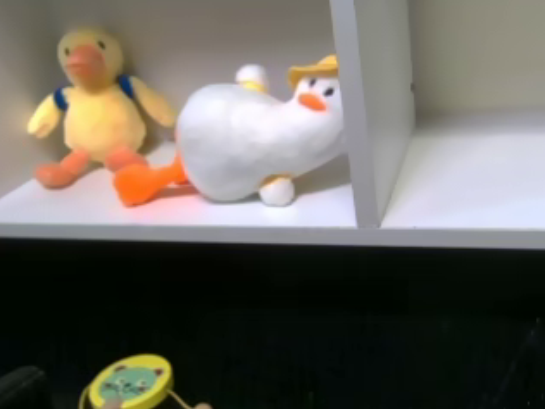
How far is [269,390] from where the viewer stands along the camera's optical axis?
346mm

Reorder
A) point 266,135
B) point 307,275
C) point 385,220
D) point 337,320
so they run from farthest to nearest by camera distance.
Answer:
point 307,275 → point 337,320 → point 266,135 → point 385,220

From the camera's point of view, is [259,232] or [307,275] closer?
[259,232]

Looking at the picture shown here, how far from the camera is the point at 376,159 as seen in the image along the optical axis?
31.2 centimetres

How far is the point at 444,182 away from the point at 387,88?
7.0 centimetres

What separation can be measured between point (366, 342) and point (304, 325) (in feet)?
0.162

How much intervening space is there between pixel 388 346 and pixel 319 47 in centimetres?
24.8

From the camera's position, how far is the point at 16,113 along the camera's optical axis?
1.585 ft

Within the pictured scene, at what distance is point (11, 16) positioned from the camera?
482 mm

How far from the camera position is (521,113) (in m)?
0.445

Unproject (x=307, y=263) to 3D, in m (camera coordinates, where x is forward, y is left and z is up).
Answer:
(0.467, -0.030, -0.049)

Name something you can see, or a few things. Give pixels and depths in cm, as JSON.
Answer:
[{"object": "white plush duck", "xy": [254, 140], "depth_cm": 35.0}, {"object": "yellow plush duck", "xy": [90, 106], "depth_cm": 47.2}, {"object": "rattle drum", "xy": [125, 396], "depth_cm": 34.6}]

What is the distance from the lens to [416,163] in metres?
0.390

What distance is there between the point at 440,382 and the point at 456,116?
0.765 feet

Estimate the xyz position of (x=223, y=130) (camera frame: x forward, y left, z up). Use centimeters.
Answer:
(35.6, 3.0, 4.6)

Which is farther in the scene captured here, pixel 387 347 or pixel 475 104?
pixel 475 104

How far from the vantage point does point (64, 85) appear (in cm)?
49.2

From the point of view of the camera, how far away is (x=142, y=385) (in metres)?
0.352
